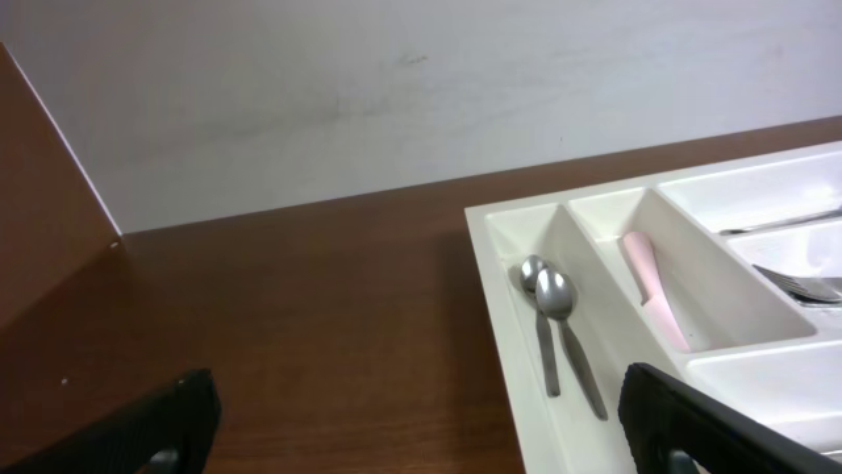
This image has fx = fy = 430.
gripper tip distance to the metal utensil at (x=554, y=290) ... 269mm
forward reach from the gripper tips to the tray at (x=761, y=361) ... 104mm
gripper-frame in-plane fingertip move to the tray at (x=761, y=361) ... 181mm right, then 86mm down
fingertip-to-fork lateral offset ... 286mm right
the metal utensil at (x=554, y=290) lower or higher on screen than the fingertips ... higher
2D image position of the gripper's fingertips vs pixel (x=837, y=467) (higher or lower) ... higher
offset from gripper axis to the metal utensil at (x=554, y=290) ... 105mm right, then 116mm down
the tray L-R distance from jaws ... 181mm right
